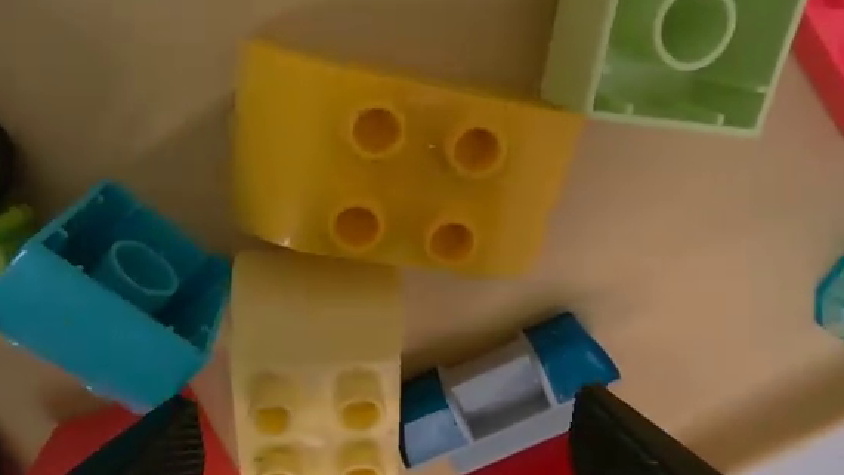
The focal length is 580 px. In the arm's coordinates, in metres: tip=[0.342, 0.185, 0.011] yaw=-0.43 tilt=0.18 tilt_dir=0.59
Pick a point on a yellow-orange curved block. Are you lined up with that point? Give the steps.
Yellow-orange curved block: pixel (401, 162)
Going straight down, the gripper lands at: (378, 373)
Gap right in the picture ≈ 0.004 m
Gap up in the picture ≈ 0.041 m
Picture right, in the arm's axes = (cos(yaw), sin(yaw)) = (cos(-0.43), sin(-0.43)) = (0.909, -0.417)
Picture up, in the arm's axes = (-sin(yaw), cos(yaw)) = (0.417, 0.909)
Move = gap right × picture right + gap up × picture up = 0.004 × (0.909, -0.417) + 0.041 × (0.417, 0.909) = (0.021, 0.036) m
Target = tip + move = (0.342, 0.185) + (0.021, 0.036) = (0.363, 0.221) m
Distance to move = √(0.021² + 0.036²) = 0.042 m
Lined up (within 0.02 m)? 0.042 ≥ 0.02, so no
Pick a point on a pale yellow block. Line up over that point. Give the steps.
Pale yellow block: pixel (315, 372)
Going straight down, the gripper lands at: (378, 373)
Gap right in the picture ≈ -0.012 m
Gap up in the picture ≈ 0.000 m
Picture right, in the arm's axes = (cos(yaw), sin(yaw)) = (cos(-0.43), sin(-0.43)) = (0.909, -0.417)
Picture up, in the arm's axes = (-sin(yaw), cos(yaw)) = (0.417, 0.909)
Move = gap right × picture right + gap up × picture up = -0.012 × (0.909, -0.417) + 0.000 × (0.417, 0.909) = (-0.011, 0.005) m
Target = tip + move = (0.342, 0.185) + (-0.011, 0.005) = (0.331, 0.190) m
Distance to move = √((-0.011)² + 0.005²) = 0.012 m
Already lined up (within 0.02 m)? 0.012 < 0.02, so yes
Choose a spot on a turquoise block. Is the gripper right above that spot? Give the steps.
Turquoise block: pixel (120, 290)
Going straight down, the gripper lands at: (378, 373)
Gap right in the picture ≈ -0.043 m
Gap up in the picture ≈ 0.021 m
Picture right, in the arm's axes = (cos(yaw), sin(yaw)) = (cos(-0.43), sin(-0.43)) = (0.909, -0.417)
Picture up, in the arm's axes = (-sin(yaw), cos(yaw)) = (0.417, 0.909)
Move = gap right × picture right + gap up × picture up = -0.043 × (0.909, -0.417) + 0.021 × (0.417, 0.909) = (-0.030, 0.037) m
Target = tip + move = (0.342, 0.185) + (-0.030, 0.037) = (0.312, 0.222) m
Distance to move = √((-0.030)² + 0.037²) = 0.048 m
Lined up (within 0.02 m)? 0.048 ≥ 0.02, so no
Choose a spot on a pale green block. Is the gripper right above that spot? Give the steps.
Pale green block: pixel (696, 19)
Going straight down, the gripper lands at: (378, 373)
Gap right in the picture ≈ 0.052 m
Gap up in the picture ≈ 0.064 m
Picture right, in the arm's axes = (cos(yaw), sin(yaw)) = (cos(-0.43), sin(-0.43)) = (0.909, -0.417)
Picture up, in the arm's axes = (-sin(yaw), cos(yaw)) = (0.417, 0.909)
Move = gap right × picture right + gap up × picture up = 0.052 × (0.909, -0.417) + 0.064 × (0.417, 0.909) = (0.074, 0.036) m
Target = tip + move = (0.342, 0.185) + (0.074, 0.036) = (0.416, 0.221) m
Distance to move = √(0.074² + 0.036²) = 0.082 m
Lined up (within 0.02 m)? 0.082 ≥ 0.02, so no
